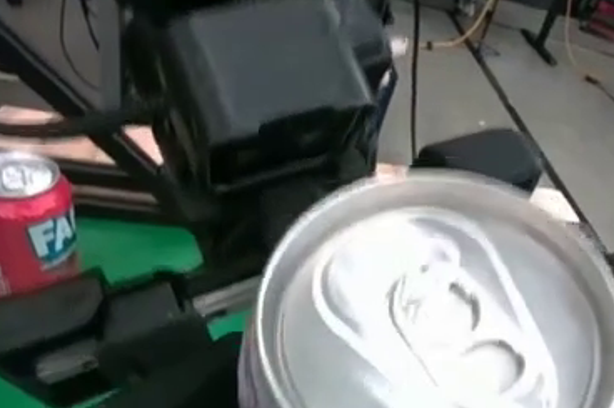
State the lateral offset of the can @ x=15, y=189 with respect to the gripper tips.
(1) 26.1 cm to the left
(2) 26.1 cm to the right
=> (1)
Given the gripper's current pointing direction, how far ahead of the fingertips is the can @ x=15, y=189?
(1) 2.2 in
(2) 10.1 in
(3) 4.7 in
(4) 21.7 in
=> (2)
